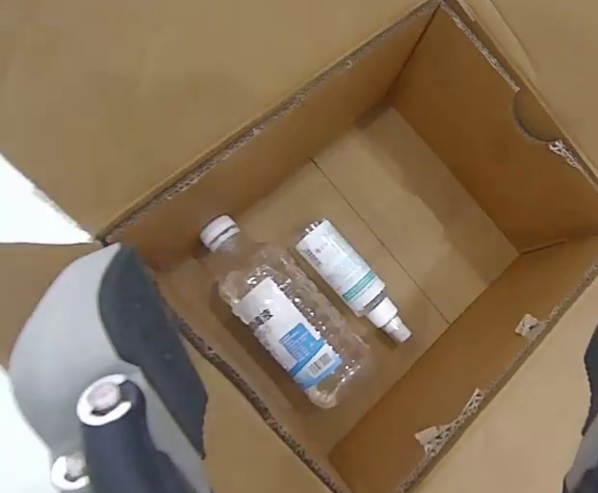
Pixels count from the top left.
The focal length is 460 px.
Question: What's farther from the viewpoint: the white spray bottle at (349, 278) or pixel (403, 14)?
Answer: the white spray bottle at (349, 278)

Question: Looking at this photo, would you say pixel (321, 262) is nearer to the camera than pixel (34, 170)? Answer yes or no.
Answer: no

Question: Q: distance between pixel (34, 170) and the white spray bottle at (349, 278)? I need it in cm.
Answer: 25.4 cm

Question: Determine whether pixel (202, 356) is located at a distance greater than 38 cm from the camera. Answer yes or no.
Answer: no

Question: depth check: pixel (343, 72) beyond pixel (201, 312)? Answer yes or no.
Answer: no

Question: how far away is pixel (349, 403) from pixel (321, 262)
I need it in cm.
Answer: 13.6 cm

